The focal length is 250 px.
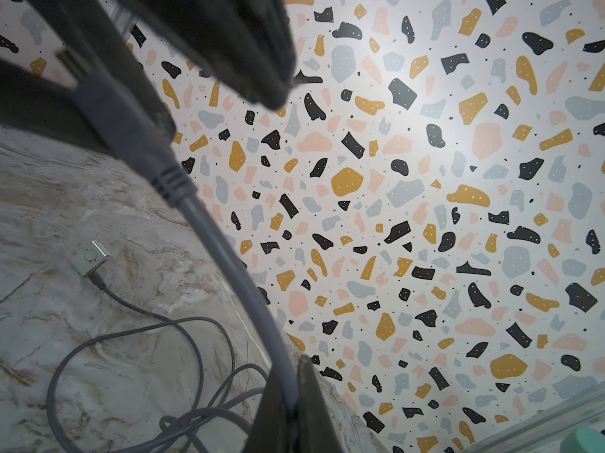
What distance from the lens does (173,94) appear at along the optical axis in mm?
573

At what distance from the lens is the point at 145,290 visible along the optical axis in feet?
1.311

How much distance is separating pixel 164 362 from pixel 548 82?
2.511 feet

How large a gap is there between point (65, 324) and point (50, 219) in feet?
0.517

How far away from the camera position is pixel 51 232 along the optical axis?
34.4 cm

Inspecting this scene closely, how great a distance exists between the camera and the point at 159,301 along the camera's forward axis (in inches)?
15.97

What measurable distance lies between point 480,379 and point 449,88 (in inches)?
22.64

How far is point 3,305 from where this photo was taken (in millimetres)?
260

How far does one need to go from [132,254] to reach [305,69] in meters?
0.462

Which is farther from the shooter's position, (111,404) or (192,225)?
(111,404)

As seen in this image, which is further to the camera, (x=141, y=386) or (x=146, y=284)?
(x=146, y=284)

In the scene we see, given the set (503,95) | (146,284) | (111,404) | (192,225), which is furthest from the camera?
(503,95)

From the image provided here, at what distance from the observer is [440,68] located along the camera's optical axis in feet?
1.595

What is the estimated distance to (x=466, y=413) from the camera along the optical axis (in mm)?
598

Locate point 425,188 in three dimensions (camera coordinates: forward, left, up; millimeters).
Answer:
(532, -250, 73)

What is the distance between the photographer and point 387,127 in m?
0.519

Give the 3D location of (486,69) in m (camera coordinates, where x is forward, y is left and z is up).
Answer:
(0.477, -0.333, 0.268)
